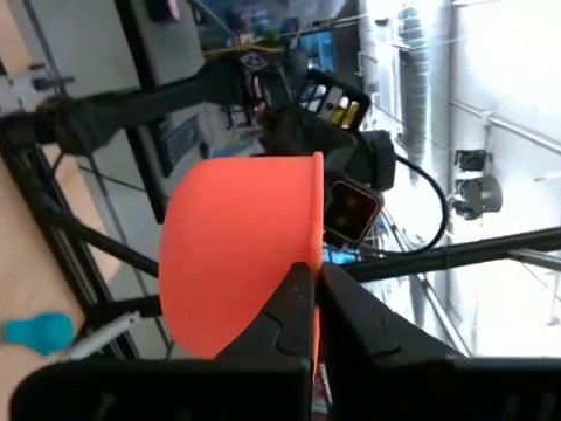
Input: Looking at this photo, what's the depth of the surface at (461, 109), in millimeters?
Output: Roughly 3844 mm.
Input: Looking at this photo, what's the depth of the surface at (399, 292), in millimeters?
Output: Roughly 4771 mm.
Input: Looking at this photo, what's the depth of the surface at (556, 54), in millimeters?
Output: Roughly 2532 mm.
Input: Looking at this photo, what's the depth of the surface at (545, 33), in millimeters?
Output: Roughly 2604 mm.
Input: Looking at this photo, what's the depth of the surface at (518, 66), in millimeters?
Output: Roughly 2932 mm.
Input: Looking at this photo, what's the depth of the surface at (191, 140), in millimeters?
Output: Roughly 1287 mm.
